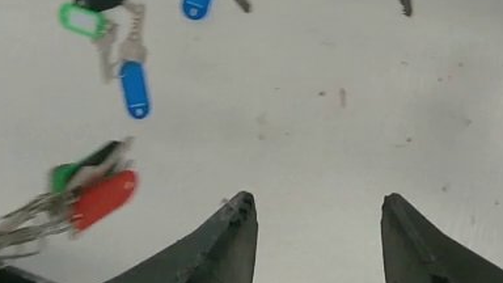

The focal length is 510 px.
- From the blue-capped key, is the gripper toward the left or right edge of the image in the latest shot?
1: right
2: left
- 1
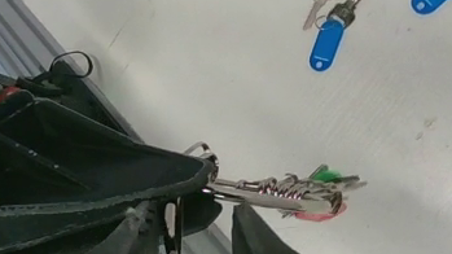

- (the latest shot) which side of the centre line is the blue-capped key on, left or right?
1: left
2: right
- 2
